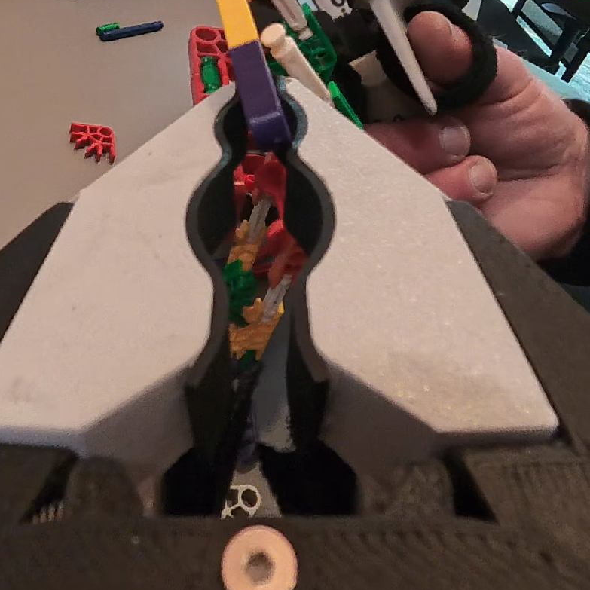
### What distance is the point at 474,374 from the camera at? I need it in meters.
About 0.074 m.

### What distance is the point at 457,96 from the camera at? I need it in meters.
About 0.223 m.

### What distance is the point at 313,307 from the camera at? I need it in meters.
About 0.080 m.

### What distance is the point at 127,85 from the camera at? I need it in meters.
About 0.370 m.

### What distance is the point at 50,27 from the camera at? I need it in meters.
About 0.371 m.

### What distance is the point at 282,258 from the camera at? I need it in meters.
About 0.159 m.

